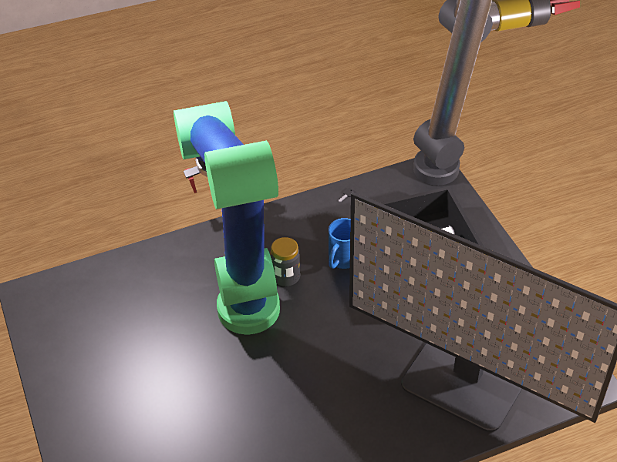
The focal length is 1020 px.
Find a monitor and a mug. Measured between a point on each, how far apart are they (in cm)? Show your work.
Monitor: at (479, 319), depth ~ 193.8 cm
Mug: at (339, 243), depth ~ 226.4 cm
Offset across the image ~ 29.1 cm
Depth offset = 226.4 - 193.8 = 32.6 cm
Straight-line distance = sqrt(offset across the image**2 + depth offset**2) = sqrt(29.1**2 + 32.6**2) = 43.7 cm
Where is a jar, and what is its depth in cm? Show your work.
Pixel: (285, 261)
Opposite edges: (282, 237), (289, 285)
Size in pixels = sqrt((289 - 282)**2 + (285 - 237)**2) = 49 px
Actual size ~ 11.1 cm
Distance = focal length * actual size / size in pixels = 1020 * 11.1 / 49 = 231.1 cm
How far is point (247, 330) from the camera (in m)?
2.187
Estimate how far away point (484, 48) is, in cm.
429.1
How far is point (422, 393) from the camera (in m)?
2.078
